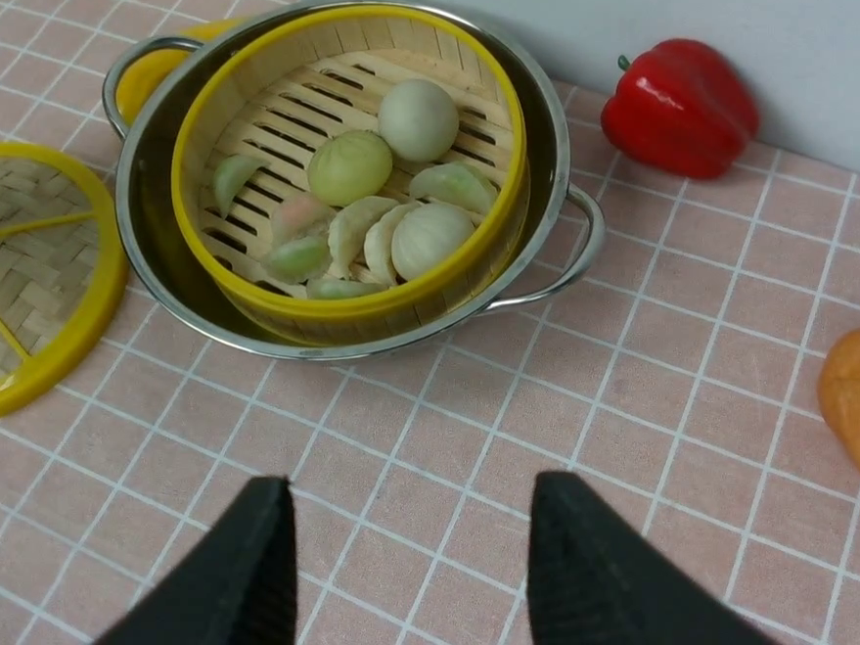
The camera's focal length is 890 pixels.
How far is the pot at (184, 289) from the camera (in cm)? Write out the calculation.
Actual span ≈ 27.5 cm
Opposite edges: (120, 232), (565, 122)
Apparent span = sqrt((565 - 120)^2 + (232 - 122)^2) = 458 px
Distance = focal length * actual span / apparent span = 890 * 27.5 / 458 = 53.4 cm
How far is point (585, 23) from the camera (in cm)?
60.2
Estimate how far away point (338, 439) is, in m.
0.528
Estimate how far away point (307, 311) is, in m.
0.491
